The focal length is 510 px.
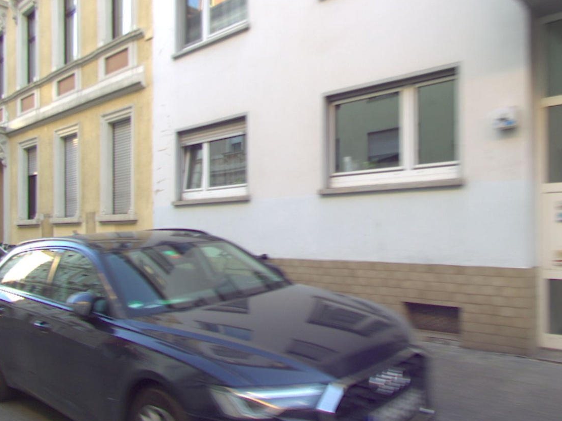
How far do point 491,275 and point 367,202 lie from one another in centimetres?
181

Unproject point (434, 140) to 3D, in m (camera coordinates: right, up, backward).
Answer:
(3.40, 1.50, -11.10)

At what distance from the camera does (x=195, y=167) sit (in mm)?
9751

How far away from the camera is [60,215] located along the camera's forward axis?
13.1m

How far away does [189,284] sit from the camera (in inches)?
190

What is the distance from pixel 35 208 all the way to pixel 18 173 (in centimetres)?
165

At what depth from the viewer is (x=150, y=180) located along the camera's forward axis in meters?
10.1

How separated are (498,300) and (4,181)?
650 inches

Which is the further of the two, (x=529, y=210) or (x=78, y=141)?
(x=78, y=141)

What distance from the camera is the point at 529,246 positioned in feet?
16.6

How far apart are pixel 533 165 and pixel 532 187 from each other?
224mm

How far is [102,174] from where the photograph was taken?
1148 centimetres

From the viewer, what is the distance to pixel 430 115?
9.46m

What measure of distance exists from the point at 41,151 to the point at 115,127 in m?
3.69

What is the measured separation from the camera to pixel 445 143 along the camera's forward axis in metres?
11.2

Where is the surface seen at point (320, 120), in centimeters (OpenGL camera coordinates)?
(55, 122, -708)

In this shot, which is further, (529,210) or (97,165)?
(97,165)

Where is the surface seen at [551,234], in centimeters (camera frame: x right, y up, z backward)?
(288, -25, -523)

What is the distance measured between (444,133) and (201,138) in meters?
5.46

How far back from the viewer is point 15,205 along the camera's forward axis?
15.2 meters

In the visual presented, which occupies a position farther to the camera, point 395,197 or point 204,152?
point 204,152

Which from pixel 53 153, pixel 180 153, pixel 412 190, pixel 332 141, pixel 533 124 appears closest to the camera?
pixel 533 124

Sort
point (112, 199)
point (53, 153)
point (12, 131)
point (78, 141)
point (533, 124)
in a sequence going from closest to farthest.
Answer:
point (533, 124)
point (112, 199)
point (78, 141)
point (53, 153)
point (12, 131)
